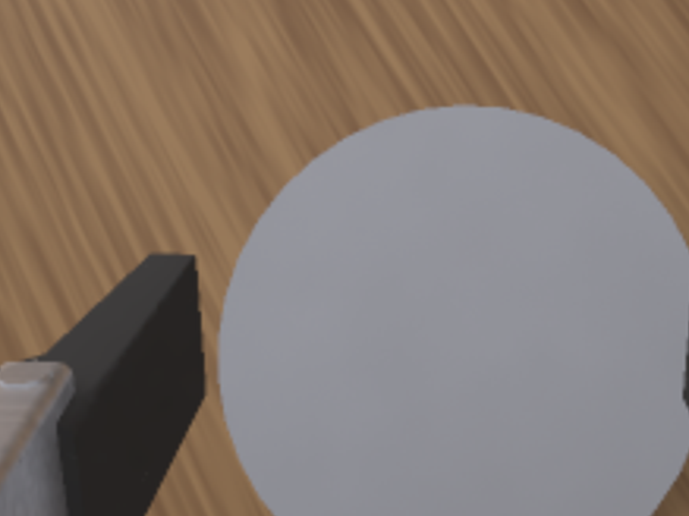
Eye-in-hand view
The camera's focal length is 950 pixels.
[INFO] depth of the coaster located at (460, 353): 0.194 m.
[INFO] depth of pixel (221, 177): 0.220 m.
[INFO] depth of pixel (209, 55): 0.228 m.
[INFO] depth of pixel (73, 199): 0.229 m.
[INFO] depth of pixel (539, 89): 0.205 m.
[INFO] depth of pixel (243, 309): 0.208 m.
